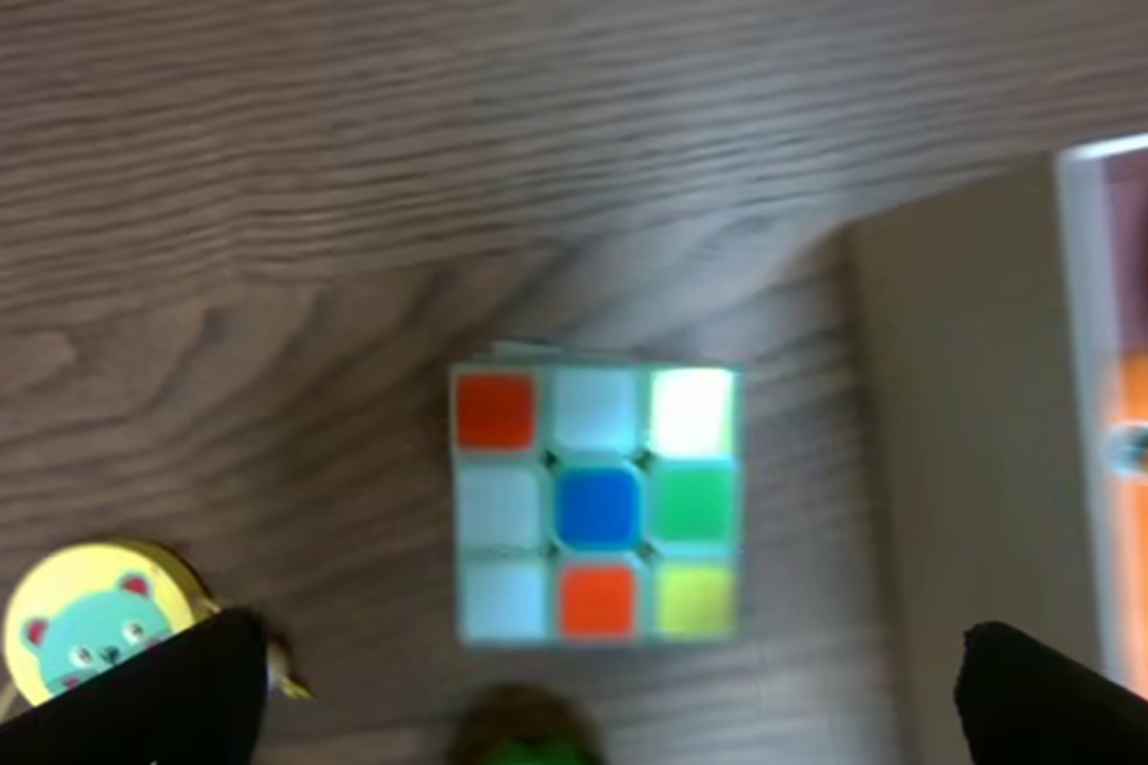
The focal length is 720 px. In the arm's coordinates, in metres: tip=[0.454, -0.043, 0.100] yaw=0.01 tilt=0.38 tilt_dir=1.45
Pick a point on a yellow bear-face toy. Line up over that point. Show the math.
Yellow bear-face toy: at (91, 617)
Going straight down, the gripper lands at: (600, 545)
Gap right in the image: about -0.131 m
Gap up in the image: about -0.035 m
Image right, in the arm's axes = (cos(yaw), sin(yaw)) = (cos(0.01), sin(0.01)) = (1.000, 0.010)
Image up, in the arm's axes = (-sin(yaw), cos(yaw)) = (-0.010, 1.000)
Move = gap right * image right + gap up * image up = -0.131 * (1.000, 0.010) + (-0.035) * (-0.010, 1.000) = (-0.131, -0.036) m
Goal = tip + move = (0.454, -0.043) + (-0.131, -0.036) = (0.323, -0.079) m
Length of the move = sqrt((-0.131)^2 + (-0.036)^2) = 0.136 m
Lined up already (within 0.02 m)? 0.136 >= 0.02, so no
